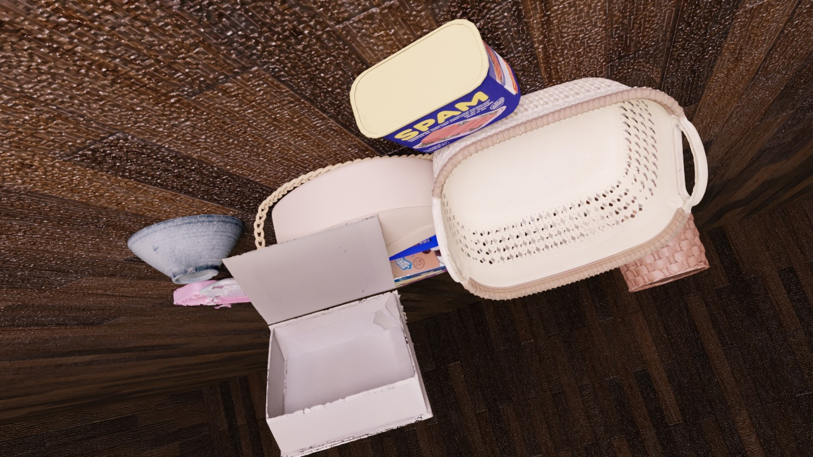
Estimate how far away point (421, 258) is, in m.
0.961
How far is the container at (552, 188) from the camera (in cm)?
58.1
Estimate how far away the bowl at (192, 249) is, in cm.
71.5
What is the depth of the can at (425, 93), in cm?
48.1
